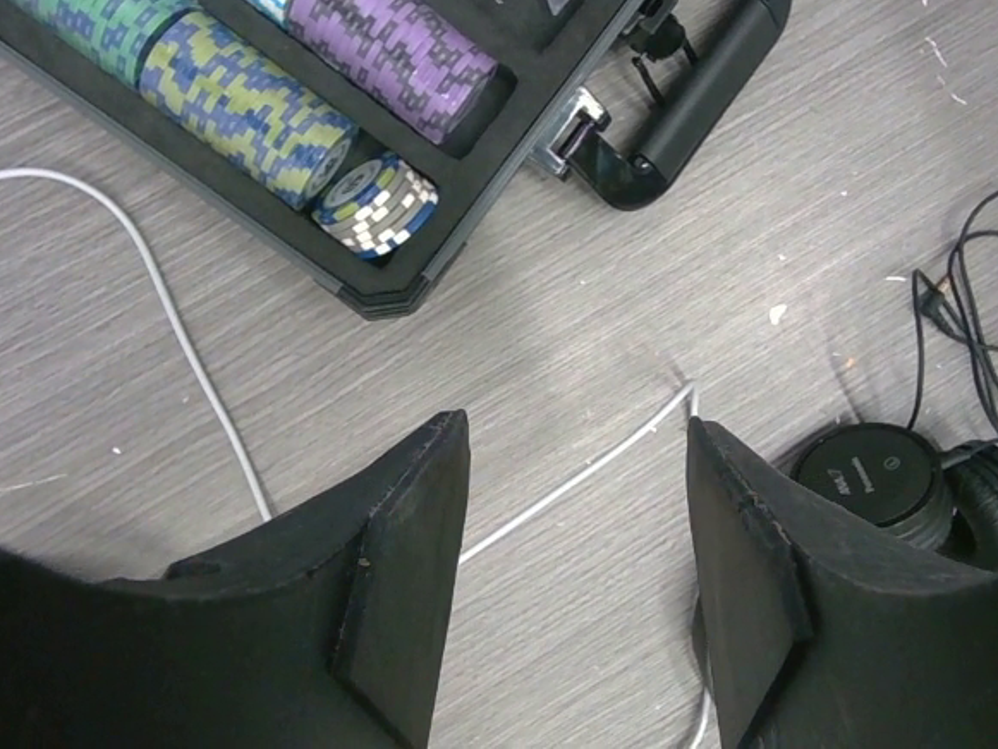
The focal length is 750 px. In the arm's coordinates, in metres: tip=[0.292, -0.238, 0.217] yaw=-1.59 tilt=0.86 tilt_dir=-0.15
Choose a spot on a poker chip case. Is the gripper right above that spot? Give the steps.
Poker chip case: at (535, 121)
Where the gripper would land: (513, 371)
Error right in the image ~ 0.005 m
Error up in the image ~ 0.101 m
Image right, in the arm's axes = (cos(yaw), sin(yaw)) = (cos(-1.59), sin(-1.59)) = (-0.019, -1.000)
Image up, in the arm's axes = (-sin(yaw), cos(yaw)) = (1.000, -0.019)
Move = error right * image right + error up * image up = 0.005 * (-0.019, -1.000) + 0.101 * (1.000, -0.019) = (0.101, -0.007) m
Target = tip + move = (0.292, -0.238) + (0.101, -0.007) = (0.393, -0.245) m
Length of the move = sqrt(0.101**2 + (-0.007)**2) = 0.101 m
Lined up (within 0.02 m)? 0.101 >= 0.02, so no
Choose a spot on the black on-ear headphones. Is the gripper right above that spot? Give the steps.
Black on-ear headphones: at (959, 500)
Where the gripper would land: (513, 371)
Error right in the image ~ 0.197 m
Error up in the image ~ -0.056 m
Image right, in the arm's axes = (cos(yaw), sin(yaw)) = (cos(-1.59), sin(-1.59)) = (-0.019, -1.000)
Image up, in the arm's axes = (-sin(yaw), cos(yaw)) = (1.000, -0.019)
Move = error right * image right + error up * image up = 0.197 * (-0.019, -1.000) + (-0.056) * (1.000, -0.019) = (-0.060, -0.196) m
Target = tip + move = (0.292, -0.238) + (-0.060, -0.196) = (0.232, -0.434) m
Length of the move = sqrt((-0.060)**2 + (-0.196)**2) = 0.205 m
Lined up (within 0.02 m)? 0.205 >= 0.02, so no
